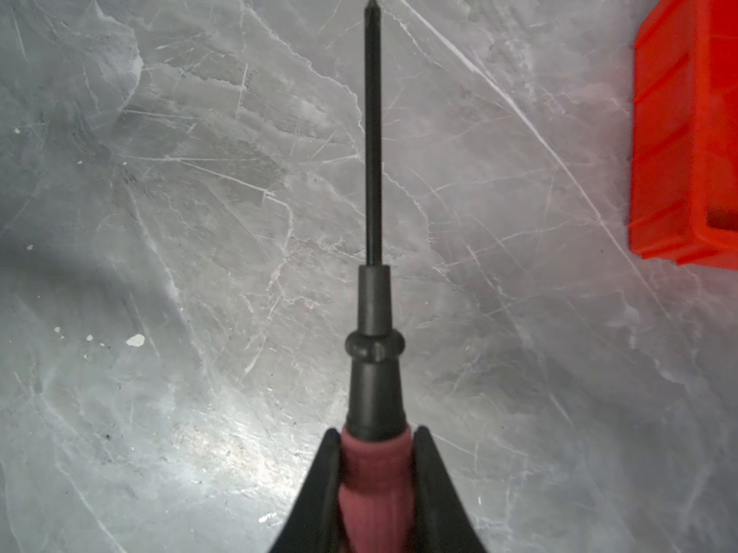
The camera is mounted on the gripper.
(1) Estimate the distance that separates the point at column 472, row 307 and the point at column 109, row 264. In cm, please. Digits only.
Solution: 27.8
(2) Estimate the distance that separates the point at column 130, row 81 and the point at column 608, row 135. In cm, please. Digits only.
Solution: 39.9
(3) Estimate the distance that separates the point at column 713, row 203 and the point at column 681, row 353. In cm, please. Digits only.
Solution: 10.4
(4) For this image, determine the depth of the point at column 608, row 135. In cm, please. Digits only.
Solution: 24.2
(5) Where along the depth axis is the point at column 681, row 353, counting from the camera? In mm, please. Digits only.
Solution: 212
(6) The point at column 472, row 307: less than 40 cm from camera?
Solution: Yes
